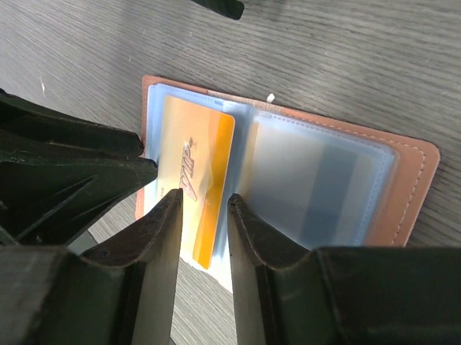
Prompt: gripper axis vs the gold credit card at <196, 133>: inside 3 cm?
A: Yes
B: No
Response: A

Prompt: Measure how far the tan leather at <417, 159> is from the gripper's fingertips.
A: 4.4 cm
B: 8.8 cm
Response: B

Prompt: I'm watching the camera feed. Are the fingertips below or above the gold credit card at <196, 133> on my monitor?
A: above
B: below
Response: B

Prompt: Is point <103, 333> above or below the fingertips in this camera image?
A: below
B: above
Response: A

